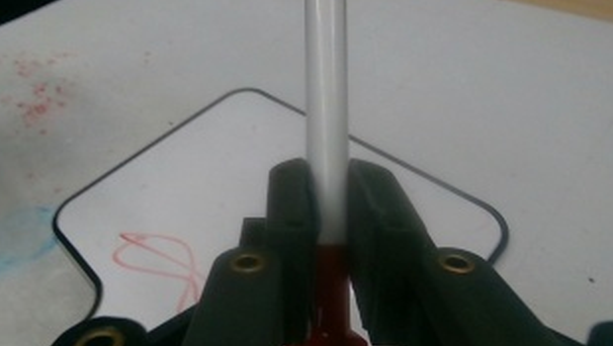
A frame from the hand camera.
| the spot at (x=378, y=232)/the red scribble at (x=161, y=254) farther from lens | The red scribble at (x=161, y=254). |
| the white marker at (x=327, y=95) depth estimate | 96 millimetres. |
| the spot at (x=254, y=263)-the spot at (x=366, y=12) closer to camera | The spot at (x=254, y=263). |
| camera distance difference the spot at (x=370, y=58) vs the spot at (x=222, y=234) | 106 millimetres. |
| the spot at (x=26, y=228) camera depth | 242 millimetres. |
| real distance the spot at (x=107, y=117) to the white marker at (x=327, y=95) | 260 millimetres. |
